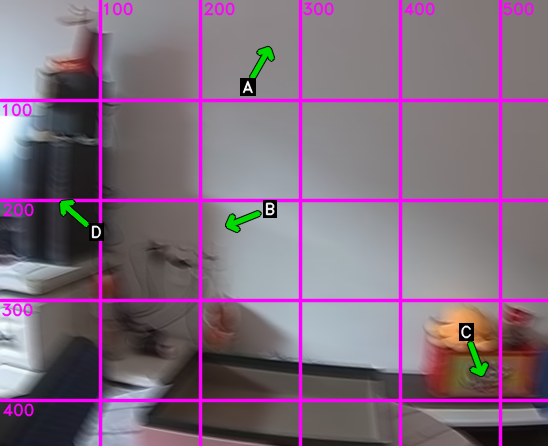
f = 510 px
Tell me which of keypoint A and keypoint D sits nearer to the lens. keypoint D
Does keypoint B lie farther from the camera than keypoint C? yes
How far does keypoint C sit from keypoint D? 4.4 feet
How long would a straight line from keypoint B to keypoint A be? 2.0 feet
